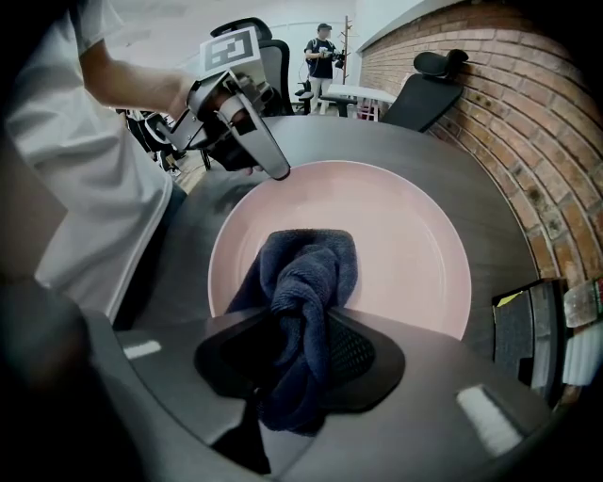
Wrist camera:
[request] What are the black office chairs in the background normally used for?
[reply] They are normally used for sitting on, such as at a desk.
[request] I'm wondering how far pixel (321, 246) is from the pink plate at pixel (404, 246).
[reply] 10.1 centimeters
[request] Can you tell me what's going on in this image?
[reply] A gripper holds a bunched dark blue cloth over a round pink dish on a dark table, while a person in a white top holds another gripper nearby and someone else stands in the background.
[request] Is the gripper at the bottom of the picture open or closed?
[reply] It is closed on the cloth it's holding.
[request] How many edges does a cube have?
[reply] A cube has 12 edges.
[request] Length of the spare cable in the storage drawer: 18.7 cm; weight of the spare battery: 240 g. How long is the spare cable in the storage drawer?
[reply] The spare cable is 18.7 cm long.
